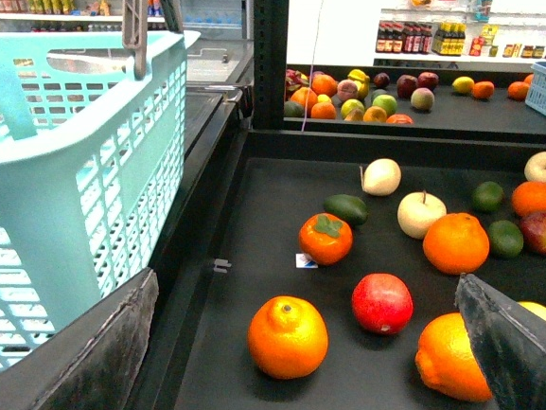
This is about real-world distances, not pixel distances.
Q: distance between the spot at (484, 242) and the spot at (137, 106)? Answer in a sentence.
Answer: Going straight from the spot at (484, 242) to the spot at (137, 106) covers 552 millimetres.
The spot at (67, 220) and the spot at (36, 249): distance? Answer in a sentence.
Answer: The 3D distance between the spot at (67, 220) and the spot at (36, 249) comes to 21 millimetres.
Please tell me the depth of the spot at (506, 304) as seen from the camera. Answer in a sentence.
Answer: The camera is separated from the spot at (506, 304) by 84 millimetres.
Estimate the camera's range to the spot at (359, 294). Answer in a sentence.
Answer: The estimated depth of the spot at (359, 294) from the camera is 503 millimetres.
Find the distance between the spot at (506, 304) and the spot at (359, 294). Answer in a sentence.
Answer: As the crow flies, the spot at (506, 304) to the spot at (359, 294) is 435 millimetres.
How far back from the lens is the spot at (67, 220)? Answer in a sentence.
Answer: The spot at (67, 220) is at a depth of 200 millimetres.
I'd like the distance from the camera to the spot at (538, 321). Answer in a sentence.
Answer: The spot at (538, 321) appears at a camera distance of 79 millimetres.
